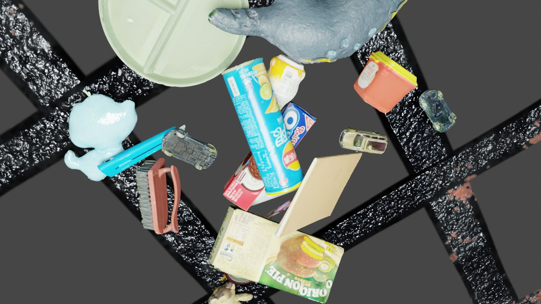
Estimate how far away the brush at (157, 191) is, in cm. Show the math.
Edge pixels: (155, 160), (164, 233)
True size across the view ≈ 13.5 cm
Apparent size = sqrt((164 - 155)^2 + (233 - 160)^2) = 74 px
Focal length ≈ 390 px
Distance = focal length * true size / apparent size = 390 * 13.5 / 74 = 71.1 cm
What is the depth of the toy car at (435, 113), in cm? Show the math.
Edge pixels: (425, 91), (449, 128)
True size across the view ≈ 8.5 cm
Apparent size = sqrt((449 - 425)^2 + (128 - 91)^2) = 44 px
Distance = focal length * true size / apparent size = 390 * 8.5 / 44 = 75.3 cm
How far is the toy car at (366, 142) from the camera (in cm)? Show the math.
Edge pixels: (339, 137), (387, 145)
True size across the view ≈ 9.1 cm
Apparent size = sqrt((387 - 339)^2 + (145 - 137)^2) = 49 px
Distance = focal length * true size / apparent size = 390 * 9.1 / 49 = 72.4 cm
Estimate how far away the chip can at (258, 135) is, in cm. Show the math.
Edge pixels: (240, 64), (288, 193)
True size across the view ≈ 22.1 cm
Apparent size = sqrt((288 - 240)^2 + (193 - 64)^2) = 138 px
Distance = focal length * true size / apparent size = 390 * 22.1 / 138 = 62.5 cm
